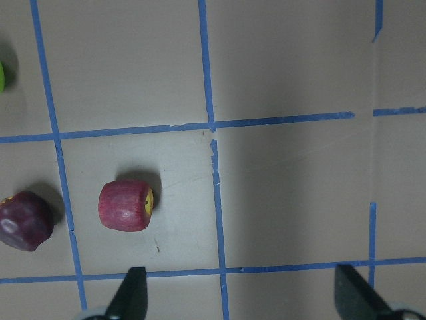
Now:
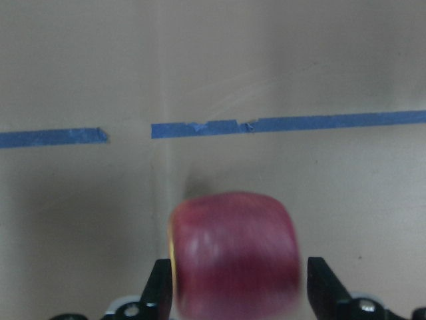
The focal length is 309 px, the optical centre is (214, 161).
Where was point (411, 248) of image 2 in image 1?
out of view
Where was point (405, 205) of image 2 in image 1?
out of view
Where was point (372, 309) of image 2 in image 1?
on the gripper
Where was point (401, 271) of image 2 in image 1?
out of view
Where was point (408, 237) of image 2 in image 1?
out of view
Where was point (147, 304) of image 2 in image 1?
on the gripper
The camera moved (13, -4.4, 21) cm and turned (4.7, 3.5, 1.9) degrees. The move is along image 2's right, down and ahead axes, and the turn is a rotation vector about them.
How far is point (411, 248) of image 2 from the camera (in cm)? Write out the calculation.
In image 1: out of view, so can't triangulate
Estimated depth ≈ 26.6 cm
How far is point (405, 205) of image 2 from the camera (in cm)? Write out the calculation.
In image 1: out of view, so can't triangulate
Estimated depth ≈ 26.2 cm
